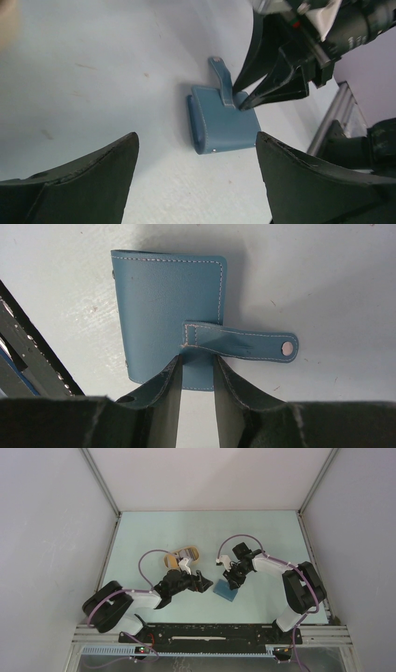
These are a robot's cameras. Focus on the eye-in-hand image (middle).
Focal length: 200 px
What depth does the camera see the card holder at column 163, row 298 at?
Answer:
5.1 inches, roughly.
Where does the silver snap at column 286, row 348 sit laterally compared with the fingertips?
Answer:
Around 2.3 inches right.
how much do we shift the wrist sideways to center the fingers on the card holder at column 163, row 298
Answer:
Something like 0.8 inches left.
